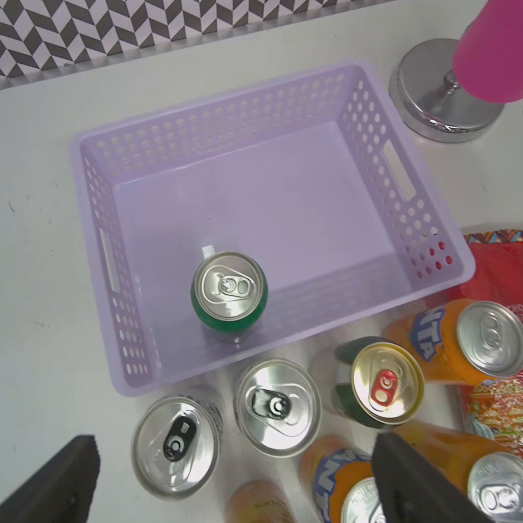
Input: Find the distance between the green Sprite can at 229,286 and the camera.
Output: That's 248 millimeters.
Input: I'd like to know the width of the green Sprite can at 229,286.
Output: 61 millimeters or so.
Input: how far the orange can at 465,340 from the green Sprite can at 229,286
Output: I get 183 millimeters.
